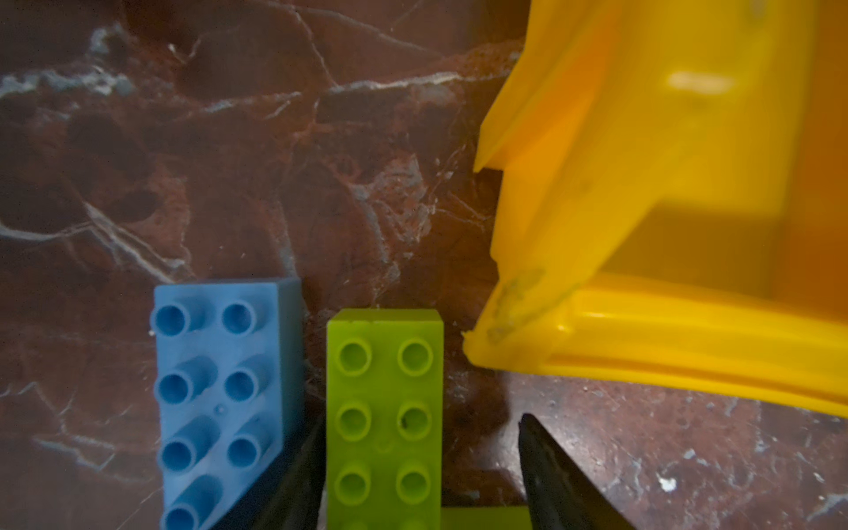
Question: Hit the yellow container @ (x=734, y=166) from its right side, as seen in the image: would it move toward the picture's middle?
Answer: yes

Question: The arm nudges the blue lego @ (x=228, y=389) directly toward the green lego @ (x=384, y=345). In which image direction does the blue lego @ (x=228, y=389) move, right or left?
Answer: right

Question: Put a dot at the midpoint of the blue lego @ (x=228, y=389) and the green lego @ (x=384, y=345): is the blue lego @ (x=228, y=389) to the dot's left or right?
Answer: left

